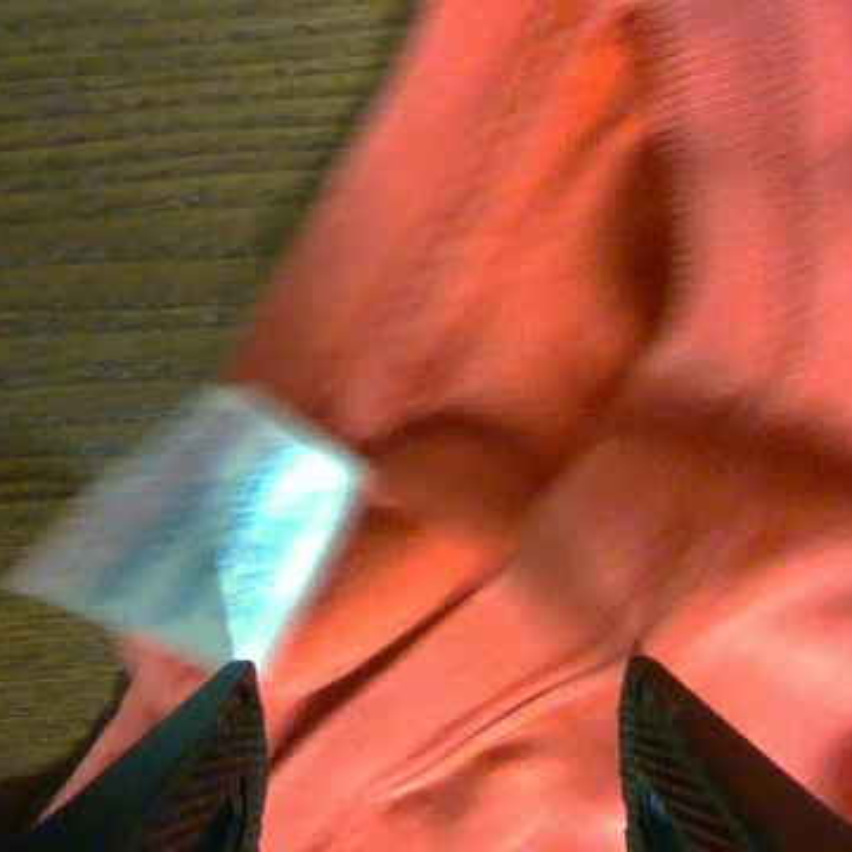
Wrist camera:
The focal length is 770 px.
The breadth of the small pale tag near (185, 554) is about 1.5 inches.
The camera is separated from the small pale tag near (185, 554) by 5.0 inches.
